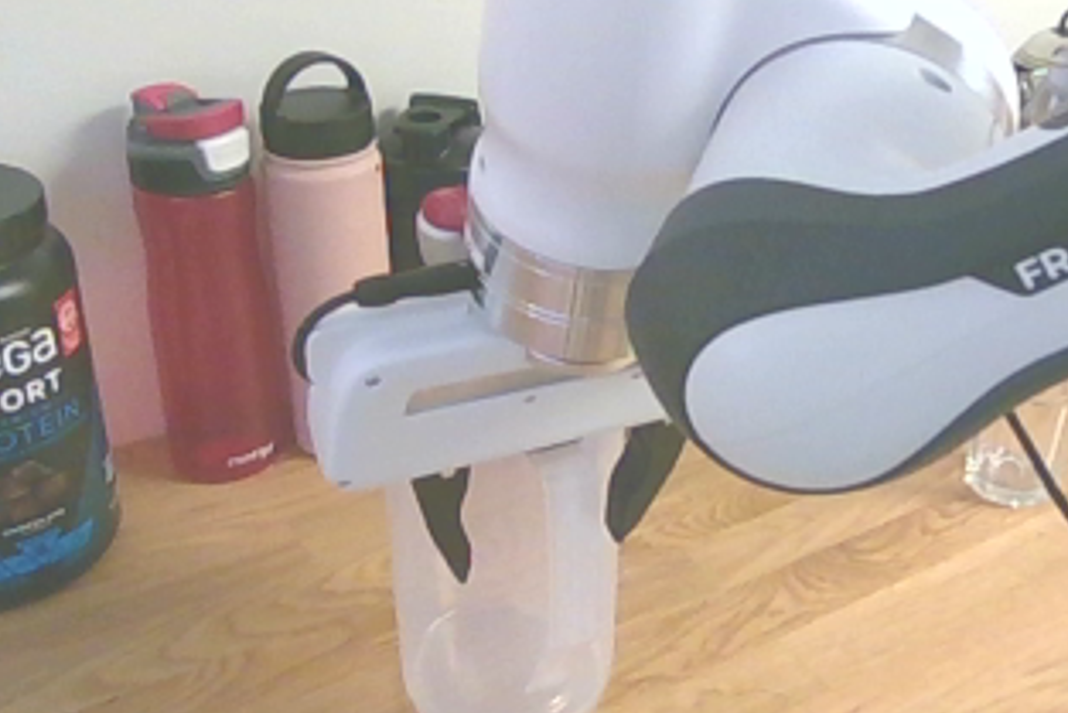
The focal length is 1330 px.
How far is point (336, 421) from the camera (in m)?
0.480
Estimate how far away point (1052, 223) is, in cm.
30.9
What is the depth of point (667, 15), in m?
0.381
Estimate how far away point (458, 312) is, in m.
0.485
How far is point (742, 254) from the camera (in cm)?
33.3
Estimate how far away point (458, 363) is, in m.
0.484
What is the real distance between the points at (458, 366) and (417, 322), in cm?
2.2
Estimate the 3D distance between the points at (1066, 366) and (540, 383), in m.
0.241
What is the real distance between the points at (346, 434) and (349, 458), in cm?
1.4
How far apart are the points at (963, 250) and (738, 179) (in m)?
0.070
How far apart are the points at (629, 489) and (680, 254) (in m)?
0.288
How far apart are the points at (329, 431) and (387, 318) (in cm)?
4.8
